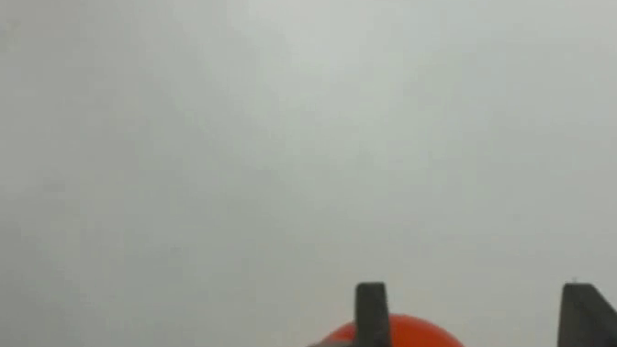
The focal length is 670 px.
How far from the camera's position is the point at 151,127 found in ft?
0.78

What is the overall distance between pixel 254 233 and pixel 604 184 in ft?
0.42

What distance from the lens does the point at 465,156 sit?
0.24 m

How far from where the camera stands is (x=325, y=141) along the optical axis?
0.787 feet

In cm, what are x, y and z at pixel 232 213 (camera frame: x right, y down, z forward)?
(-2.6, 1.4, 23.2)

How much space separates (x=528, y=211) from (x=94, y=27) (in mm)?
166

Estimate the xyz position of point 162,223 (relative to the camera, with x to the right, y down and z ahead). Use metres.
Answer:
(-0.049, 0.017, 0.230)

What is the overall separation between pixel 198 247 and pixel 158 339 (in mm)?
33

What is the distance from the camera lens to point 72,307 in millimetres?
223

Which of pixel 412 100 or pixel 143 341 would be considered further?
pixel 412 100

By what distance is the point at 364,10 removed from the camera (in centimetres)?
25.2

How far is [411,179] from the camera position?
0.24 meters

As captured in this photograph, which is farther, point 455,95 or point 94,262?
point 455,95

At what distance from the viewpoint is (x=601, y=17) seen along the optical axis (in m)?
0.26

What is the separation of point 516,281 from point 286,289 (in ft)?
0.27

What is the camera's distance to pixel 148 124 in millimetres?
238

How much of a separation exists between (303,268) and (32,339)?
0.09m

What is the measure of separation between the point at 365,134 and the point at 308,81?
2.8 cm

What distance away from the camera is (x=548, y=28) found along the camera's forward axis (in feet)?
0.84

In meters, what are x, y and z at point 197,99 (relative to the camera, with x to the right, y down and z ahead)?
(-0.038, -0.025, 0.241)

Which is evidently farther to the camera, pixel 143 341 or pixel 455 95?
pixel 455 95
